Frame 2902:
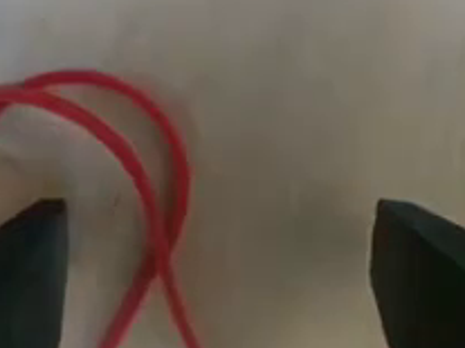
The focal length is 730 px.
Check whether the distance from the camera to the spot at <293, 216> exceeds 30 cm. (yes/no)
No

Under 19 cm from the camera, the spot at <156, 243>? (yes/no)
Yes

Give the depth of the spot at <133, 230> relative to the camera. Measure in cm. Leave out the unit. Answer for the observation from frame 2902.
10.4

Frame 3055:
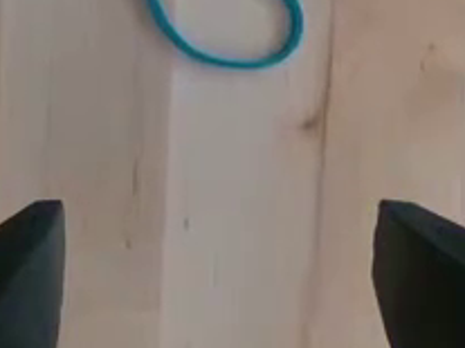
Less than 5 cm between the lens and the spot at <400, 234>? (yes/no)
No

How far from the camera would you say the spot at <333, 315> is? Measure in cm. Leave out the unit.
20.9

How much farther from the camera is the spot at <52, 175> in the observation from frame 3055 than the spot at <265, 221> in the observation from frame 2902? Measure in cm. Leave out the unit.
7.1

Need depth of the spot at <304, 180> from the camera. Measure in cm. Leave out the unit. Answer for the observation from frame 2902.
10.6

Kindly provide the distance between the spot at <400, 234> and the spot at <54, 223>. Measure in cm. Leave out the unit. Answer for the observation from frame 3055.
4.6

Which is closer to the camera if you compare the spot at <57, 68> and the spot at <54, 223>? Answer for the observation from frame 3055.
spot at <54, 223>

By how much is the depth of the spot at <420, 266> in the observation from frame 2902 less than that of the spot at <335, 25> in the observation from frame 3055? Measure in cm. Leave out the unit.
10.7

